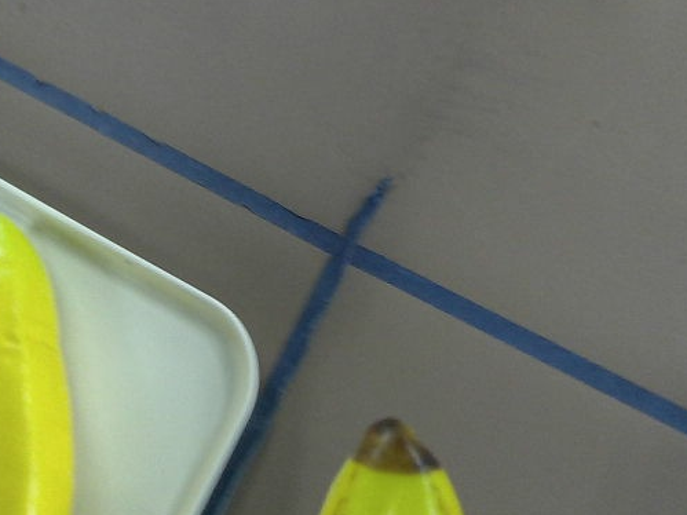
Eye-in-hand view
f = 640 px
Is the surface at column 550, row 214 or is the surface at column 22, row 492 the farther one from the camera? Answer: the surface at column 550, row 214
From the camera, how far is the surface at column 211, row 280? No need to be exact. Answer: about 27 centimeters
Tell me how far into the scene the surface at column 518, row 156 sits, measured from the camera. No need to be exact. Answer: about 30 centimeters
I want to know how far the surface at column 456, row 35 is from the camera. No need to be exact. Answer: about 31 centimeters
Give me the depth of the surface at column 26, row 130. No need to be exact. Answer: about 28 centimeters
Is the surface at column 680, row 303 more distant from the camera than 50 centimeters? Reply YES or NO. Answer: NO
